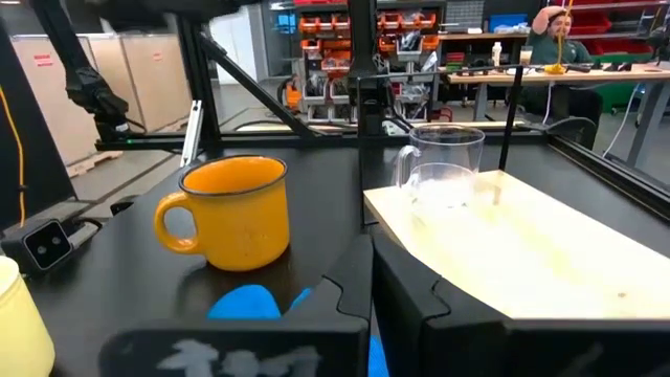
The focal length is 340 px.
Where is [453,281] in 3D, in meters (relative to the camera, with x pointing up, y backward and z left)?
(-0.071, -0.261, -0.090)

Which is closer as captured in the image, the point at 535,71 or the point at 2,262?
the point at 2,262

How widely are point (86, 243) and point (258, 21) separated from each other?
4.989 m

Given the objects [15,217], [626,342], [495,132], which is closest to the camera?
[626,342]

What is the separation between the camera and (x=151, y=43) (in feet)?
10.648

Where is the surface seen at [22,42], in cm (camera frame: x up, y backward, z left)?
(100.9, -232.2, 215.9)

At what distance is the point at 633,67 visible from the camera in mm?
2108

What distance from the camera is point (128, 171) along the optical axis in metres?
2.913

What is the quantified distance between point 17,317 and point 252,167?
232mm

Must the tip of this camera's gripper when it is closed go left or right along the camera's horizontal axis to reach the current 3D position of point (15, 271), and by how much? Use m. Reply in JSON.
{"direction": "left", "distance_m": 0.220}

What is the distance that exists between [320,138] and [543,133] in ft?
1.488

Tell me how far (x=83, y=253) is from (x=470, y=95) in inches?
148.75

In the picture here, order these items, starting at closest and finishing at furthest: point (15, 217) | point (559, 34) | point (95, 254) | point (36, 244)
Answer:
point (36, 244)
point (95, 254)
point (15, 217)
point (559, 34)

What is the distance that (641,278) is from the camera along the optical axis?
0.826 ft

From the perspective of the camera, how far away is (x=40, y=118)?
217.3cm

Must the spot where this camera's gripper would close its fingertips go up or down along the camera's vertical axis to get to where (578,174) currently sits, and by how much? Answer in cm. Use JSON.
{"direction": "up", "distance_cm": 4.2}

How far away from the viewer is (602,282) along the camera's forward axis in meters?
0.252

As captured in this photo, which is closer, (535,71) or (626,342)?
(626,342)

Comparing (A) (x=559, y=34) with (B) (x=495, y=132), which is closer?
(B) (x=495, y=132)

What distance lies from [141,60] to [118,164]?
1.025m

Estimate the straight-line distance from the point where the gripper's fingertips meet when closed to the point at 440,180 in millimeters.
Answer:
234

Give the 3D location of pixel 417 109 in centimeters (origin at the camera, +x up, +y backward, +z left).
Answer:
(55.3, -235.7, -56.0)

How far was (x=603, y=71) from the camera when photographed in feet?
6.635

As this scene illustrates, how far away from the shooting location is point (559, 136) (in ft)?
2.172

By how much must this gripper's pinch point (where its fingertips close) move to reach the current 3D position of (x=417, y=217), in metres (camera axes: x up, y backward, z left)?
(-0.010, -0.241, -0.073)

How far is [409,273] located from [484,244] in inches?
10.14

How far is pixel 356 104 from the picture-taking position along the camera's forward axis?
2.292ft
